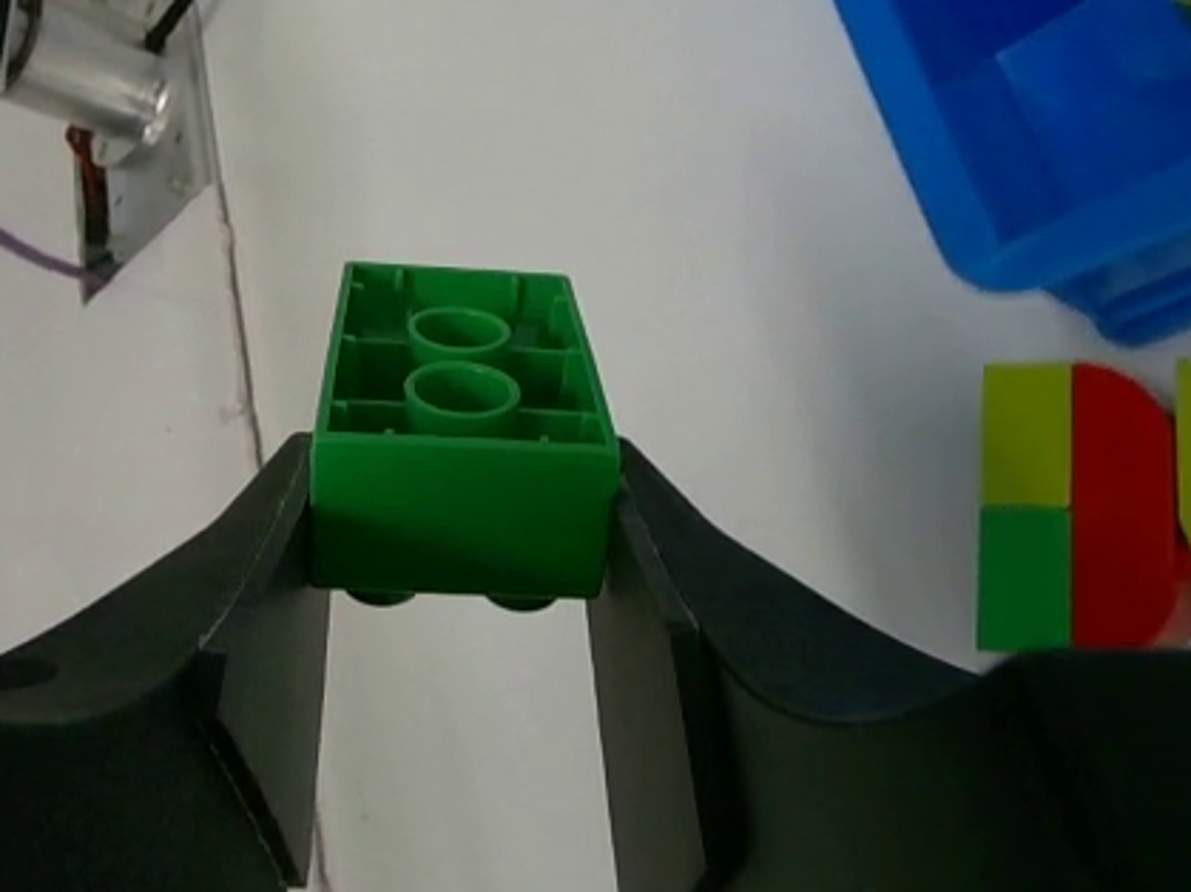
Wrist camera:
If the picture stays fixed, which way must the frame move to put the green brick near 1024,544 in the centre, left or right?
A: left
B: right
B
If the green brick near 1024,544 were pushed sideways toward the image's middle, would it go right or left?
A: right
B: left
B
